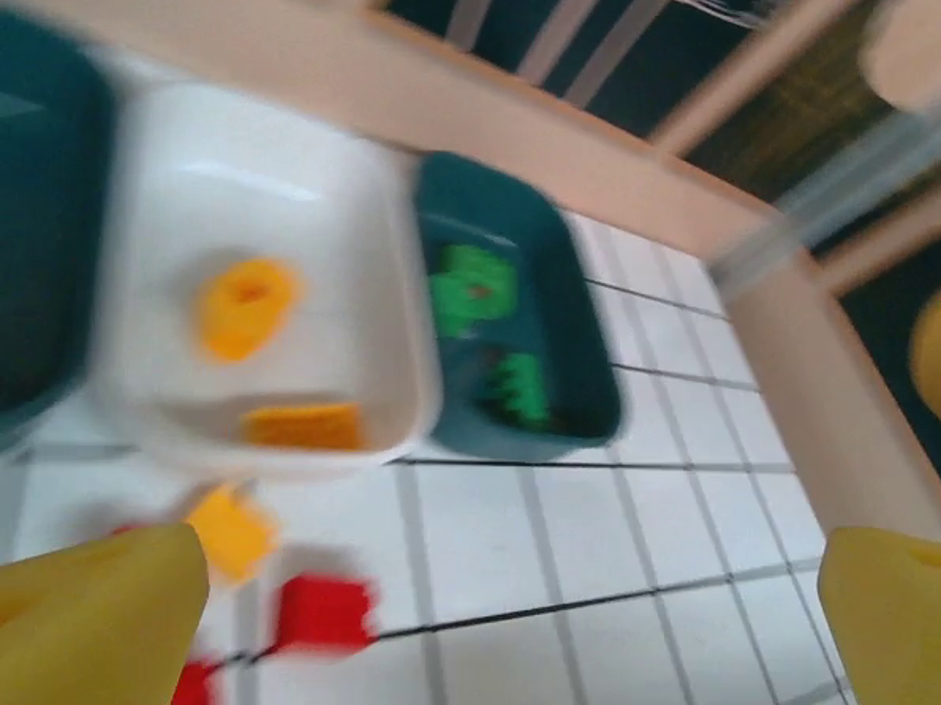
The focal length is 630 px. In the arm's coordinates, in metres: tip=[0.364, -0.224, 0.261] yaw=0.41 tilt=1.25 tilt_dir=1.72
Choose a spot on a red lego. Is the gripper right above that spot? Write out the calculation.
Red lego: at (321, 609)
Where the gripper would land: below the picture
Offset right in the picture ≈ 0.059 m
Offset up in the picture ≈ 0.053 m
Picture right, in the arm's axes = (cos(yaw), sin(yaw)) = (cos(0.41), sin(0.41)) = (0.917, 0.399)
Picture up, in the arm's axes = (-sin(yaw), cos(yaw)) = (-0.399, 0.917)
Move = offset right × picture right + offset up × picture up = 0.059 × (0.917, 0.399) + 0.053 × (-0.399, 0.917) = (0.033, 0.072) m
New position = tip + move = (0.364, -0.224) + (0.033, 0.072) = (0.397, -0.152) m
Distance to move = √(0.033² + 0.072²) = 0.079 m
Lined up (within 0.02 m)? 0.079 ≥ 0.02, so no
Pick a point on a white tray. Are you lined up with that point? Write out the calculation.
White tray: at (226, 176)
Where the gripper would land: below the picture
Offset right in the picture ≈ -0.055 m
Offset up in the picture ≈ 0.319 m
Picture right, in the arm's axes = (cos(yaw), sin(yaw)) = (cos(0.41), sin(0.41)) = (0.917, 0.399)
Picture up, in the arm's axes = (-sin(yaw), cos(yaw)) = (-0.399, 0.917)
Move = offset right × picture right + offset up × picture up = -0.055 × (0.917, 0.399) + 0.319 × (-0.399, 0.917) = (-0.178, 0.271) m
New position = tip + move = (0.364, -0.224) + (-0.178, 0.271) = (0.186, 0.047) m
Distance to move = √((-0.178)² + 0.271²) = 0.324 m
Lined up (within 0.02 m)? 0.324 ≥ 0.02, so no
